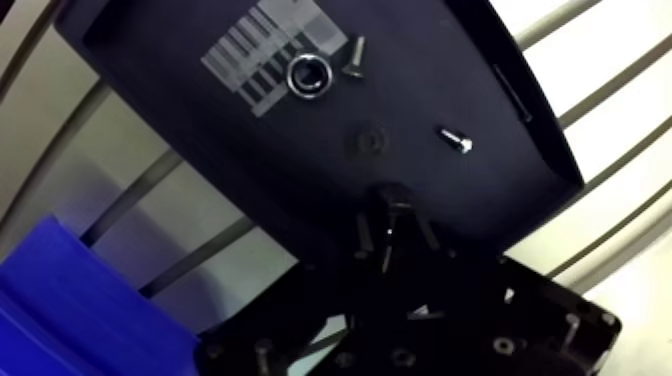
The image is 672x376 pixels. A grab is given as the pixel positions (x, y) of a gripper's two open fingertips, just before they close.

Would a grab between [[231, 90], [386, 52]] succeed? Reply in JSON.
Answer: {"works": false, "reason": "blocked"}

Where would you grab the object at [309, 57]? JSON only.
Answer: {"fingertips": [[266, 17], [348, 127]]}

